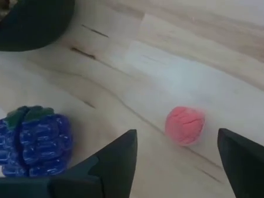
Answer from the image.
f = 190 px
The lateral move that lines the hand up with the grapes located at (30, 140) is 9.0 centimeters left.
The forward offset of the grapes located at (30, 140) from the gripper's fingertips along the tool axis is 0.5 centimeters.
